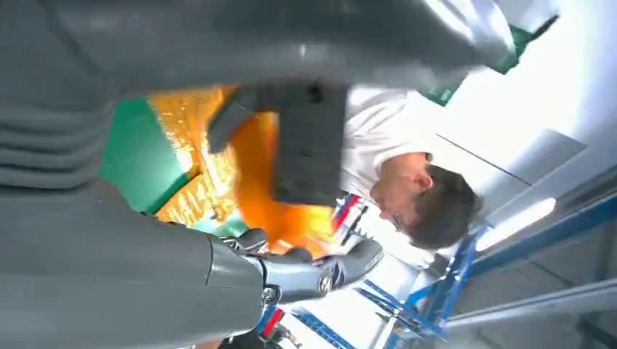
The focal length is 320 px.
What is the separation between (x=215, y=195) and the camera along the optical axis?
0.627 meters

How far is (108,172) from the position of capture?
0.386 metres
